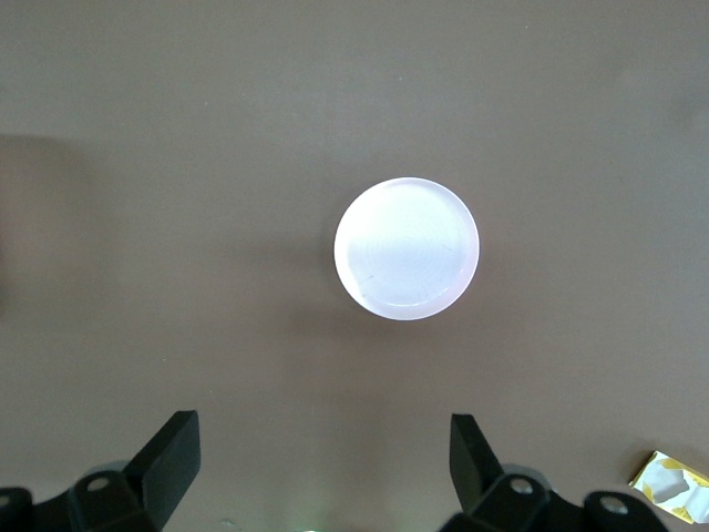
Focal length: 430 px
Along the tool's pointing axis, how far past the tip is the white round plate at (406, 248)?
Close to 40.1 centimeters.
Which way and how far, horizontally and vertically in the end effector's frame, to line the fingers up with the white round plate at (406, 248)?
Move the gripper 7.8 centimeters right and 3.8 centimeters up.
